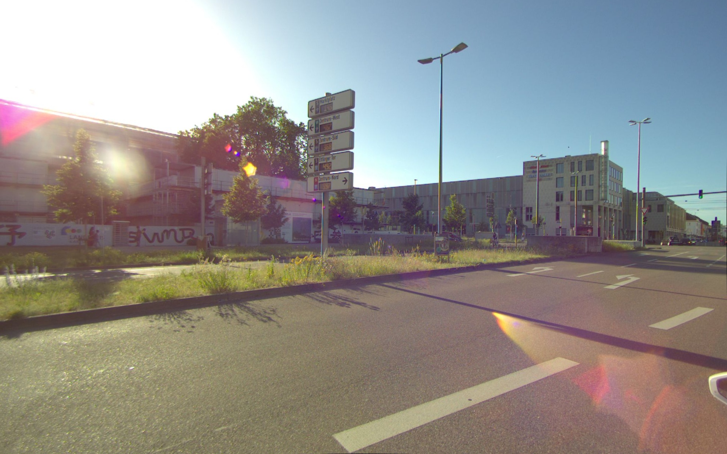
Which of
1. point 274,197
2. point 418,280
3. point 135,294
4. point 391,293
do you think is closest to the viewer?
point 135,294

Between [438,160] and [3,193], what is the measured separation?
46.9 meters

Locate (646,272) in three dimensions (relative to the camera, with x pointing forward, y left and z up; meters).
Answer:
(13.27, -9.96, -1.45)

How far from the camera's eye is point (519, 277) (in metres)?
11.0

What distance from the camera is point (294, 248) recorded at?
24.1 meters

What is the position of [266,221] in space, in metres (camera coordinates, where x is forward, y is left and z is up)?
(45.20, 12.09, 0.95)

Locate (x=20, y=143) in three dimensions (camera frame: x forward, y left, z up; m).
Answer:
(59.32, 55.08, 13.14)

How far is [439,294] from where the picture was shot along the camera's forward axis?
7.91m

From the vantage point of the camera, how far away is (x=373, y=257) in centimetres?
1239

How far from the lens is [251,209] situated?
84.1ft

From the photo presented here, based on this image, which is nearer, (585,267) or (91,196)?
(585,267)

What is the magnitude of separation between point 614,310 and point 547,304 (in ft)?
3.65

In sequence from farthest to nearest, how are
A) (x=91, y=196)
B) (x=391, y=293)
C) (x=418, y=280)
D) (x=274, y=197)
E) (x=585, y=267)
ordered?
(x=274, y=197)
(x=91, y=196)
(x=585, y=267)
(x=418, y=280)
(x=391, y=293)

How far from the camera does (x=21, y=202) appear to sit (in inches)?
1561

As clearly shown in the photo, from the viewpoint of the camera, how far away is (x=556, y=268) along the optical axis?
13.8 m

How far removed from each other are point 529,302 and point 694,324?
2.50 m

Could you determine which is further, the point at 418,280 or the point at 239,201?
the point at 239,201

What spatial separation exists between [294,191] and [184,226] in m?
15.8

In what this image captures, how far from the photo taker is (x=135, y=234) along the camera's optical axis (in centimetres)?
3369

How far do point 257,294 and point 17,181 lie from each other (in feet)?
156

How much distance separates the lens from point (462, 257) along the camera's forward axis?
619 inches

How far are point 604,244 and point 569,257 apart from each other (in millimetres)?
10315
